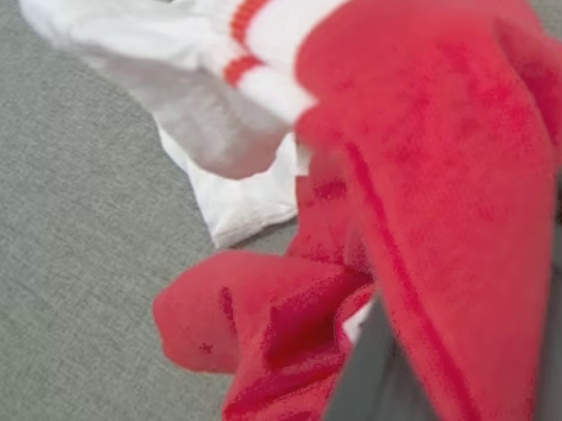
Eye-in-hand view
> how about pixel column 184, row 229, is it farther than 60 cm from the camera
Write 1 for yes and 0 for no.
0
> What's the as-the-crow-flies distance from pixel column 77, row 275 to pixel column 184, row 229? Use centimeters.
Roughly 4.6 cm.
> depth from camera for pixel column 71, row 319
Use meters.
It's 0.301 m away.
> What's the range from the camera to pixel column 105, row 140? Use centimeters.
Its depth is about 33.3 cm.
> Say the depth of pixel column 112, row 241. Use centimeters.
Around 30.8 cm.
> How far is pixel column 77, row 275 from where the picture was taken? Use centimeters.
Depth: 30.8 cm.
